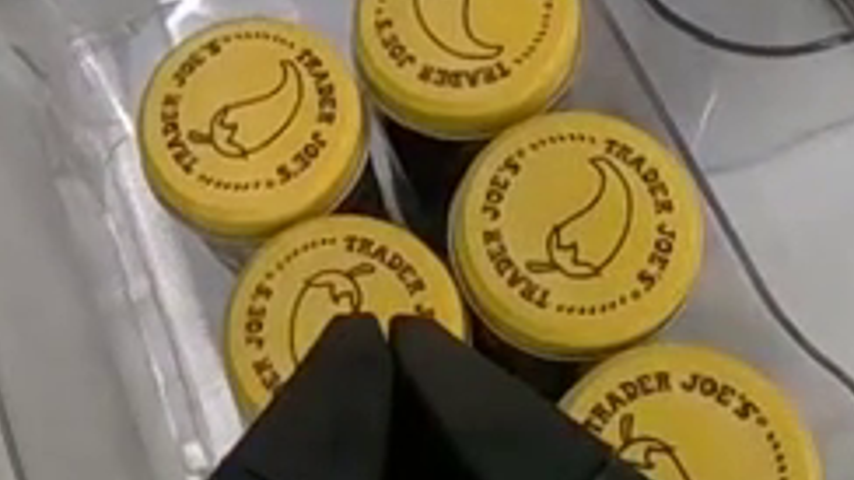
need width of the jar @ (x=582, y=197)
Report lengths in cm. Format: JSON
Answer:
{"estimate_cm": 5.2}
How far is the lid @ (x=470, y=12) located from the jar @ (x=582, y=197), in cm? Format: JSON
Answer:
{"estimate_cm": 4.8}
